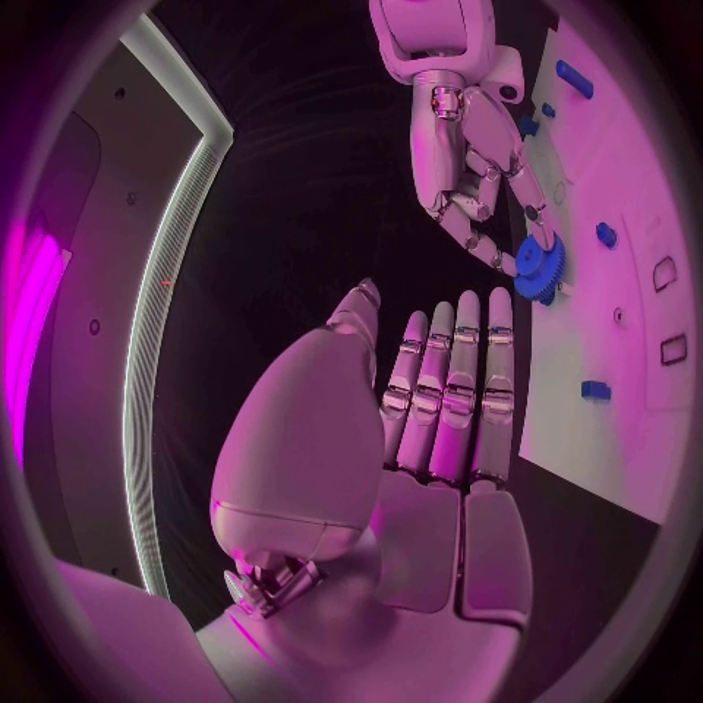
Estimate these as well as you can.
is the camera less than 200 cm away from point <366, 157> yes
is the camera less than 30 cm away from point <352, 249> no
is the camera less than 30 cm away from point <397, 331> no
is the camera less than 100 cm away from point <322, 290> yes
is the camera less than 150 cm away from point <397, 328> yes
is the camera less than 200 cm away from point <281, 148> yes
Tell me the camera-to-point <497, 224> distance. 55.5 cm from the camera.
